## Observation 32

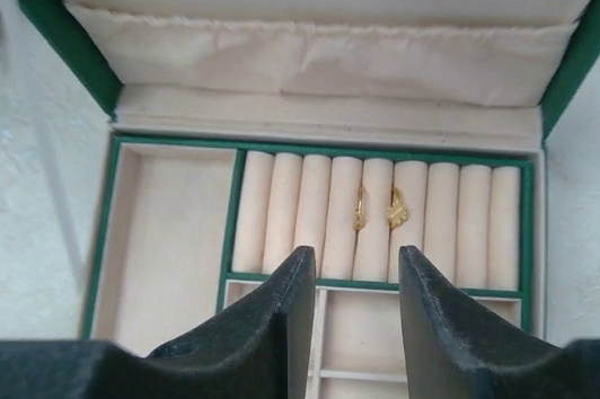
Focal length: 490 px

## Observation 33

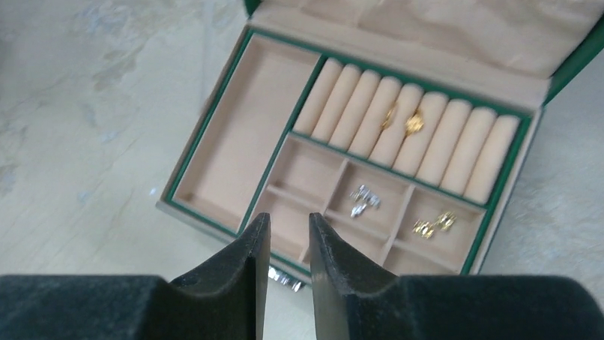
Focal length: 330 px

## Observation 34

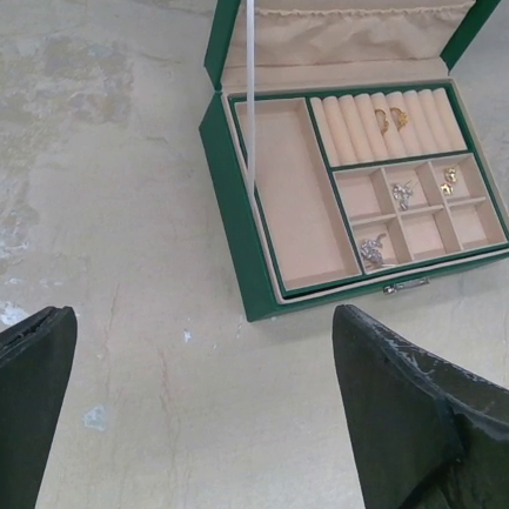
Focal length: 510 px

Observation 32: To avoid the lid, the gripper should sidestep left.
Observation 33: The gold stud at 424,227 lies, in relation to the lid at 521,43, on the left side of it in the image.
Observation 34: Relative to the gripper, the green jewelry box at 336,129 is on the right.
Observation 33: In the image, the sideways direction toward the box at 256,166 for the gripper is left.
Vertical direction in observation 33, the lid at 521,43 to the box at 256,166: down.
